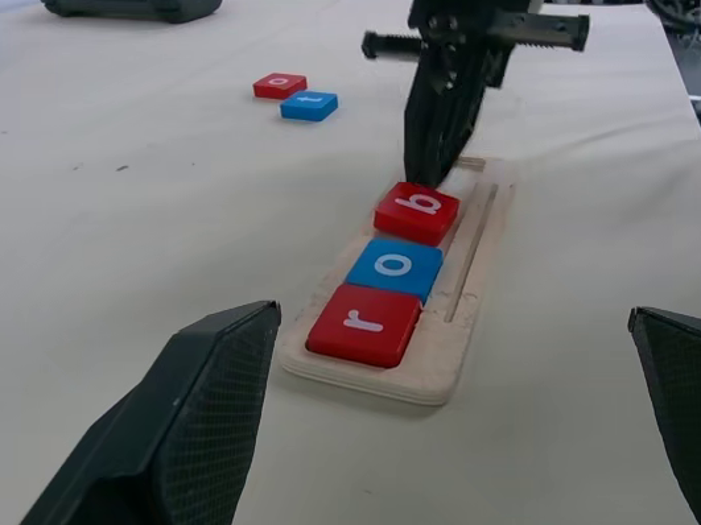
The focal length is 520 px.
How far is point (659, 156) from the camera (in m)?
0.325
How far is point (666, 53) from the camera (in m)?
0.496
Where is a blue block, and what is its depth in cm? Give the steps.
Location: (398, 267)
Endpoints: (360, 257), (435, 277)
Span in the image = √((435 - 360)² + (277 - 257)²) = 78 px
Actual span ≈ 3.4 cm
Distance = focal length × actual span / span in the image = 520 × 3.4 / 78 = 22.7 cm
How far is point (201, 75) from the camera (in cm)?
45.4
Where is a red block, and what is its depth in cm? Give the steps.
Location: (365, 323)
Endpoints: (322, 315), (411, 334)
Span in the image = √((411 - 322)² + (334 - 315)²) = 91 px
Actual span ≈ 3.4 cm
Distance = focal length × actual span / span in the image = 520 × 3.4 / 91 = 19.4 cm
